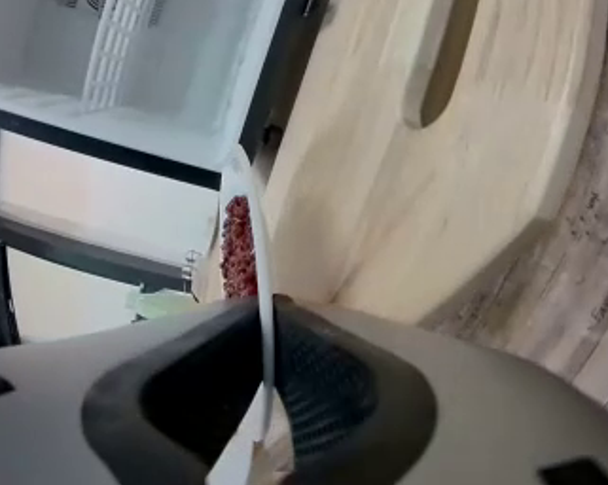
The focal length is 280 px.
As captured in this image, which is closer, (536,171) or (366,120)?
(536,171)

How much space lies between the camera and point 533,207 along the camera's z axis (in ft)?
0.221

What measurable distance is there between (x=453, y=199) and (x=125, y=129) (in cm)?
30.7

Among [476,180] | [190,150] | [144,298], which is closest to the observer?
[476,180]

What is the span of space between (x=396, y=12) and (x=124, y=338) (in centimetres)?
19.5

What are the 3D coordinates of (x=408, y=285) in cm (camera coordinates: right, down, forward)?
(3.8, 1.7, 10.8)

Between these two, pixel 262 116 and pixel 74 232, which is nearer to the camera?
pixel 262 116

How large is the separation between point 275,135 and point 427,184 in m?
0.231

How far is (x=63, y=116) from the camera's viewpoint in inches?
8.25

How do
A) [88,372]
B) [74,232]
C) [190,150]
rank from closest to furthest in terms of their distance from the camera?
[88,372], [190,150], [74,232]

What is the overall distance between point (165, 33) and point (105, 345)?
46.9cm

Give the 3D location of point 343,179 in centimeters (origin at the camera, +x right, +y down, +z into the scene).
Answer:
(2.4, -3.6, 16.4)

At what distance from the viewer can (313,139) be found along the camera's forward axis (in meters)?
0.217

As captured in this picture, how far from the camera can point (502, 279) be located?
85 millimetres

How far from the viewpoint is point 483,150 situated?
0.081m

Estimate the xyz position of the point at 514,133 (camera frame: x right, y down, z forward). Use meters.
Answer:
(0.063, -0.028, 0.071)

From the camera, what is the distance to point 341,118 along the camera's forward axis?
177mm

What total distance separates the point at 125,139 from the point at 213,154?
0.091 metres

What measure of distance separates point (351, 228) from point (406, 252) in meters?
0.044

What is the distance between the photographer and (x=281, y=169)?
0.279m

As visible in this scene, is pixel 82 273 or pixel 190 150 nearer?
pixel 190 150

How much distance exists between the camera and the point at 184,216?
1.139m

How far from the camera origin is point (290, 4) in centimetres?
21.1
